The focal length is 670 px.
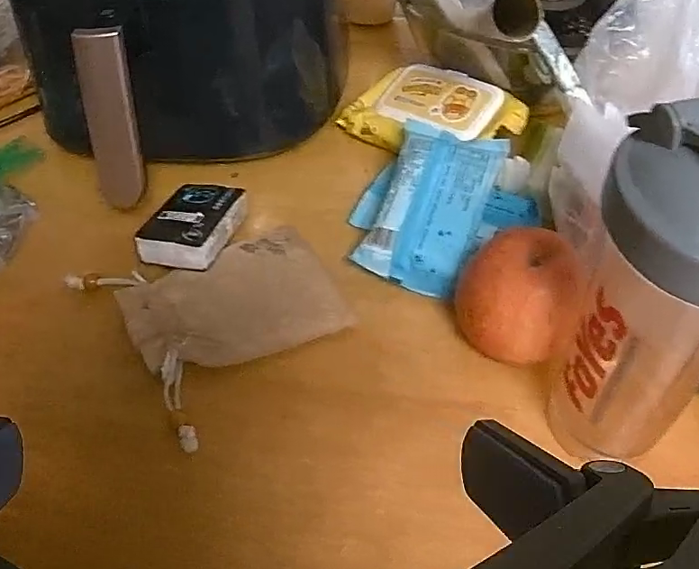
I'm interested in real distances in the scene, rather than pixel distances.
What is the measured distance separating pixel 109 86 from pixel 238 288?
147 millimetres

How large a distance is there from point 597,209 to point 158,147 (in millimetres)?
306

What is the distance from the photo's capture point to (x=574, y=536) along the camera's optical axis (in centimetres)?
8.2

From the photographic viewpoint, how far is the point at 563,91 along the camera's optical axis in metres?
0.421

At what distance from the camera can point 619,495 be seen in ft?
0.310

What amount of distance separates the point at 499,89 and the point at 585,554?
1.459ft

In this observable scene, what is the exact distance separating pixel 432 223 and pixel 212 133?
0.565ft

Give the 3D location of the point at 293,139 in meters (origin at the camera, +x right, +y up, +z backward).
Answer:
(-0.041, 0.108, -0.495)

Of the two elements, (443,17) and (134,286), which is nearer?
(134,286)

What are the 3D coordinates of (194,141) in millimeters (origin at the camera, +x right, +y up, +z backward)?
(-111, 103, -471)

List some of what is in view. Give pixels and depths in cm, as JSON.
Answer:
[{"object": "beige cloth drawstring pouch", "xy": [231, 312], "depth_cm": 39.0}, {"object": "grey lid", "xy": [668, 285], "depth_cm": 22.7}, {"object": "yellow wet-wipe pack", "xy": [439, 99], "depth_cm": 48.6}, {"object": "reddish apple", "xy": [514, 292], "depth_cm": 34.9}]

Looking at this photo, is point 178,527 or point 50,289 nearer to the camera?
point 178,527

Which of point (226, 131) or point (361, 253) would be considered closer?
point (361, 253)

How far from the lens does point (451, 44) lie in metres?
0.485

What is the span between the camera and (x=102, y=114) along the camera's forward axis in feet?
1.287

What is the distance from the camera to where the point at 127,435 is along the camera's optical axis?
35.0 centimetres

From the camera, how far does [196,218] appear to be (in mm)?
410

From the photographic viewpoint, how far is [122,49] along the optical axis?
0.369 metres
